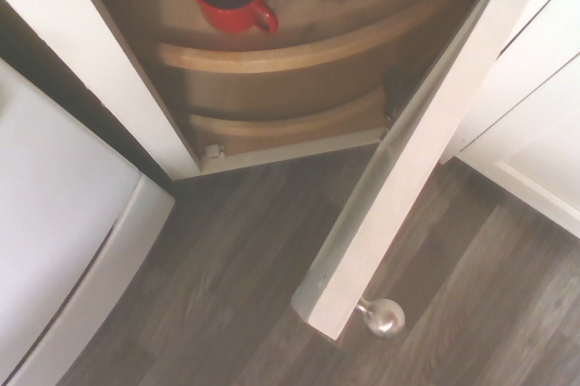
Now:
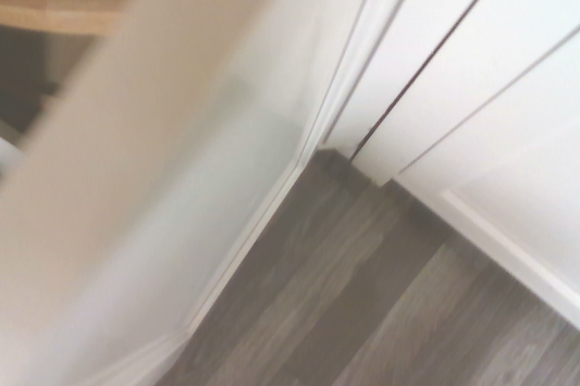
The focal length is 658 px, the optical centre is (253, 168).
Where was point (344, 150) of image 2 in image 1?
hidden
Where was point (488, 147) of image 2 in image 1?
[531, 124]
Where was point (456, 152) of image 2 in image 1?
[507, 130]
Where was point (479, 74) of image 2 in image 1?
[524, 75]
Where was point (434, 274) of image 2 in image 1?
[492, 228]
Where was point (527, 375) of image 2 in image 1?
[573, 301]
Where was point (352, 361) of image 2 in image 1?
[433, 300]
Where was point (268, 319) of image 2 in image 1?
hidden
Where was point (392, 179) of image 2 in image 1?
[454, 157]
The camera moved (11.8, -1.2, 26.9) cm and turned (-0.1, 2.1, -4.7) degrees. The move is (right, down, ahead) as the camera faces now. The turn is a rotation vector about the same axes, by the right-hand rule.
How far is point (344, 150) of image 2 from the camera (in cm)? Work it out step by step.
Match in image 1: hidden, so can't triangulate
Depth by eye ≈ 92.5 cm
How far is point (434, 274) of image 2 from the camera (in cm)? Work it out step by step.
Match in image 1: (492, 228)
Lens distortion: small
Without the rotation = (492, 228) rotated by (0.1, -2.1, 4.7) degrees = (459, 244)
Shift in y = 244 - 274 = -30 px
Pixels from centre = 244 - 168 = 76 px
Depth = (focal length × move down - pixels from centre × move ahead) / shift = (658 × (-1.2) - 76 × 26.9) / (-30) = (-789.6 - 2044.4) / (-30) = -2834 / (-30) = 94.5 cm
